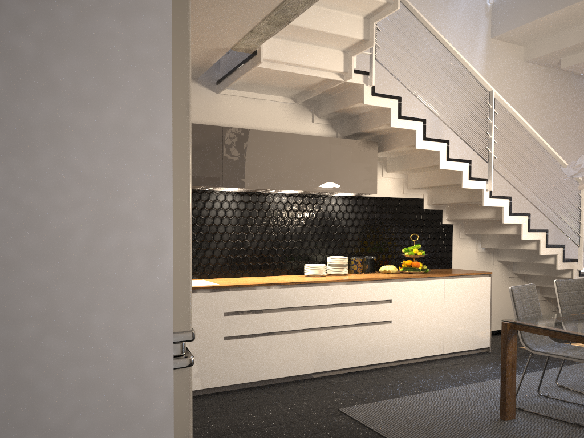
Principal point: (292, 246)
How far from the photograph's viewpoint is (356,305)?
15.7 feet

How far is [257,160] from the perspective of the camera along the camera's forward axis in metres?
4.52

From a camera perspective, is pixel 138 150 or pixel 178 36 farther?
pixel 178 36

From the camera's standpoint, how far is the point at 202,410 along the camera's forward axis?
3.77 metres

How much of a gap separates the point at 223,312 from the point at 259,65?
1987 mm

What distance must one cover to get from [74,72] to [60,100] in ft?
0.09

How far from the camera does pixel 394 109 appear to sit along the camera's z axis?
4.53 metres

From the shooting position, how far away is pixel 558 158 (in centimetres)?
551

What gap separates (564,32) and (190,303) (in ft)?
22.8

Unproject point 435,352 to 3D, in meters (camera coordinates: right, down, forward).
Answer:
(1.48, 1.09, 5.22)

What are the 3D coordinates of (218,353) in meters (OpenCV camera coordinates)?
(-0.61, 0.87, 4.14)

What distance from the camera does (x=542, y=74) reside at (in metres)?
6.75

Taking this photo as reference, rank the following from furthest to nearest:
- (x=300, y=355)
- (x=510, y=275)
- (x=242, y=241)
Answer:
1. (x=510, y=275)
2. (x=242, y=241)
3. (x=300, y=355)

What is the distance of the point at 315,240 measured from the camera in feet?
17.1

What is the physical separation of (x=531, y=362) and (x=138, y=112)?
5.52m

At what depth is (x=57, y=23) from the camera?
0.44 metres

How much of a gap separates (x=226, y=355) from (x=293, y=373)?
2.20 ft

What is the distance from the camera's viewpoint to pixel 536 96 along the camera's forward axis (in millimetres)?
6716

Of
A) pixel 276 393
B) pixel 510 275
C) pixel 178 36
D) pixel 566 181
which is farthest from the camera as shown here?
pixel 510 275

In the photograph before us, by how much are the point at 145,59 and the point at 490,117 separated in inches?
203

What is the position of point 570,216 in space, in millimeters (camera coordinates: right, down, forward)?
(3099, -338, 5628)

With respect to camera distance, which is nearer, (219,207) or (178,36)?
(178,36)

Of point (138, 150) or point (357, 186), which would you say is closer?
point (138, 150)
